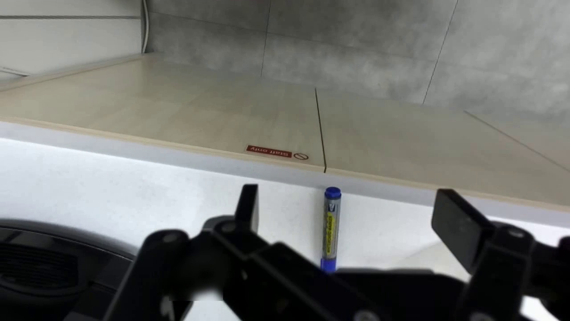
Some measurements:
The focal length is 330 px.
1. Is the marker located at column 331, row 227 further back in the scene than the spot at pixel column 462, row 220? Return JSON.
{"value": true}
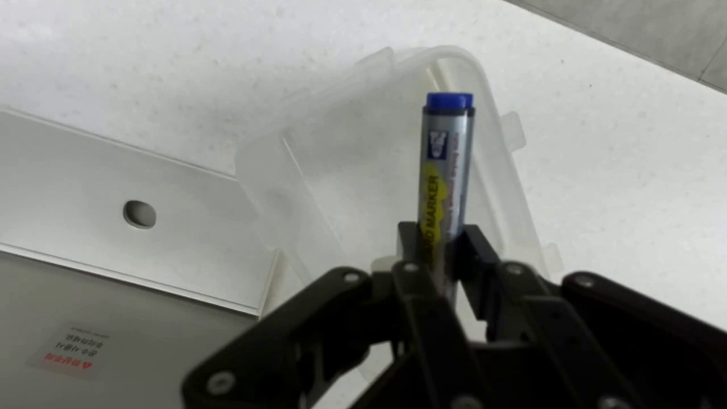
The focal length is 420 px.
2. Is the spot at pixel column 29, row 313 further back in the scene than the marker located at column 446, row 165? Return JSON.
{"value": true}
